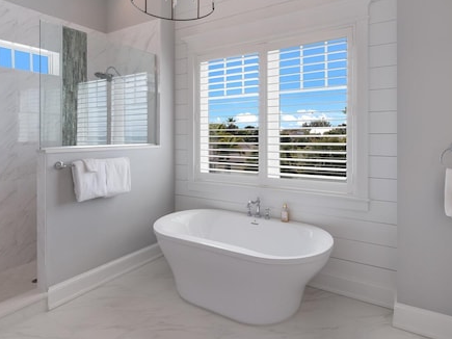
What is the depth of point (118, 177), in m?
2.754
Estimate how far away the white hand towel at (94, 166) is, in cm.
255.8
